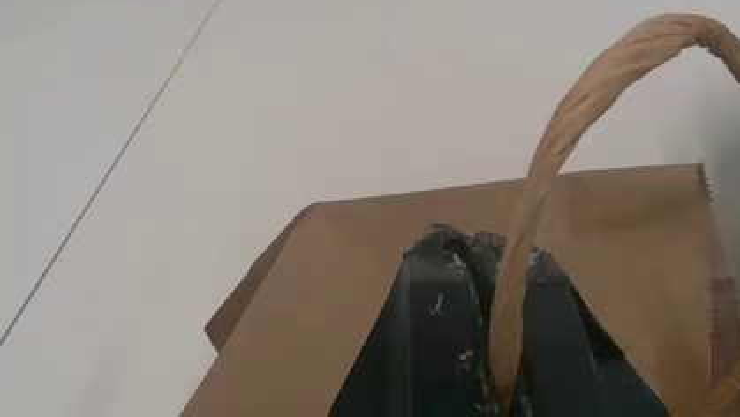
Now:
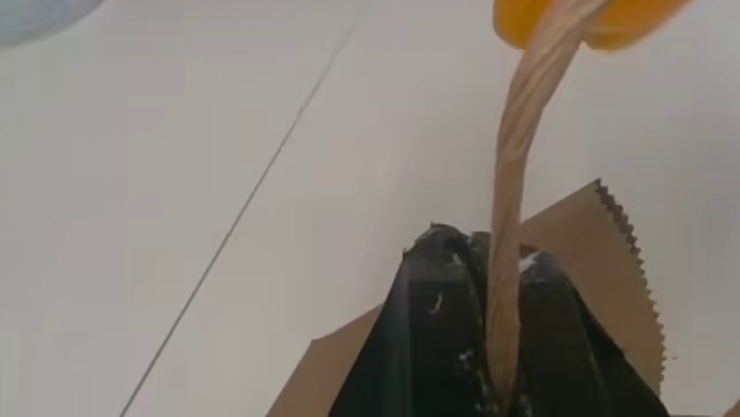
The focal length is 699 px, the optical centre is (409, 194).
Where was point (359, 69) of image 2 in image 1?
[249, 3]
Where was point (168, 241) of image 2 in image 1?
[52, 176]
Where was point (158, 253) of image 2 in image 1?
[41, 188]
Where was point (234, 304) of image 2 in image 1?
[114, 234]
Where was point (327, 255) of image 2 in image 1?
[206, 185]
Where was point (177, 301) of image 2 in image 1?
[59, 233]
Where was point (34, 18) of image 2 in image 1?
out of view
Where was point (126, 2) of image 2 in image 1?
out of view
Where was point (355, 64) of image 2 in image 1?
out of view
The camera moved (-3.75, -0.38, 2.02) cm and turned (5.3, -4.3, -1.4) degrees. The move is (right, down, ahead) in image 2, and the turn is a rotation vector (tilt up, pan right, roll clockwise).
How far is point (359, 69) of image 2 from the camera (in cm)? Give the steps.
Match in image 1: (249, 3)
Lens distortion: small
Without the rotation = (249, 3) rotated by (-5.3, 4.3, 1.4) degrees = (310, 70)
Disparity in x = 310 - 359 = -49 px
Pixels from centre = 310 - 409 = -99 px
Depth = (focal length × move right - pixels from centre × move ahead) / disparity = (699 × (-3.75) - (-99) × 2.02) / (-49) = (-2621.25 - (-199.98)) / (-49) = -2421.27 / (-49) = 49.4 cm
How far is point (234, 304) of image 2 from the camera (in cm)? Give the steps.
Match in image 1: (114, 234)
Lens distortion: small
Without the rotation = (114, 234) rotated by (-5.3, 4.3, 1.4) degrees = (170, 291)
Disparity in x = 170 - 234 = -64 px
Pixels from centre = 170 - 409 = -239 px
Depth = (focal length × move right - pixels from centre × move ahead) / disparity = (699 × (-3.75) - (-239) × 2.02) / (-64) = (-2621.25 - (-482.78)) / (-64) = -2138.47 / (-64) = 33.4 cm
